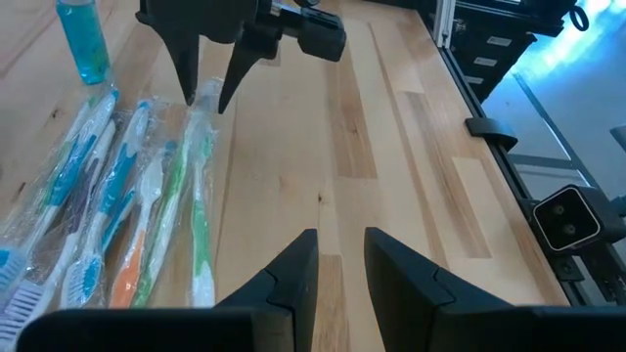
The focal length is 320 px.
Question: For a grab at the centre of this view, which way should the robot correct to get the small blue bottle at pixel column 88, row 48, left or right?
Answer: left

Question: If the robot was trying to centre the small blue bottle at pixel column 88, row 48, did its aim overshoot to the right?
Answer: yes

